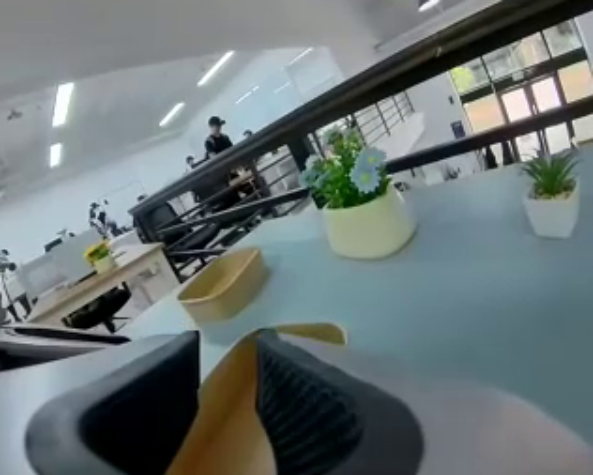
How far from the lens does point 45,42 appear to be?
1.21 metres

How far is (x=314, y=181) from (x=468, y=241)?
0.25 metres

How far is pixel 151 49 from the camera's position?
189.4cm

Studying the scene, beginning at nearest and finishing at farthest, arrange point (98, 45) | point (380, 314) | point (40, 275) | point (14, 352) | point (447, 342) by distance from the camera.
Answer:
1. point (14, 352)
2. point (447, 342)
3. point (380, 314)
4. point (40, 275)
5. point (98, 45)

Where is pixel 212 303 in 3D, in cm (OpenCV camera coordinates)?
(-11.8, 9.8, 40.0)

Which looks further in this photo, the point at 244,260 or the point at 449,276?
the point at 244,260

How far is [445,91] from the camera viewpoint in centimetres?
612.6

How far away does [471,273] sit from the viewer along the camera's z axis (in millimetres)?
295

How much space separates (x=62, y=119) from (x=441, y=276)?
4736 millimetres

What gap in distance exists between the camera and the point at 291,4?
3482 mm

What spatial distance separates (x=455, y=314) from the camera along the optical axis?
0.26 meters

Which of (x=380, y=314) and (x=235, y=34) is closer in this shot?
(x=380, y=314)

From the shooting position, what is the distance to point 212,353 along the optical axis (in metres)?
0.35

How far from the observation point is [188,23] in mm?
2174

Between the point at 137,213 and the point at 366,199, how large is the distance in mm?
1918

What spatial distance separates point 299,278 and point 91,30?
8.205 ft

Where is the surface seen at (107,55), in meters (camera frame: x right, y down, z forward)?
(-1.431, -1.425, 1.600)

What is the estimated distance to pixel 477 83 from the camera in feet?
19.24

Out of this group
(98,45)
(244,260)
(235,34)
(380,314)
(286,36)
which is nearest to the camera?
(380,314)

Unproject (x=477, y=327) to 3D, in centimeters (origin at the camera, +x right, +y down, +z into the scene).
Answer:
(15.6, 7.9, 23.3)

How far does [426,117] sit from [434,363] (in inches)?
301.82

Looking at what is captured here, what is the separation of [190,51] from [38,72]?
143.4 cm
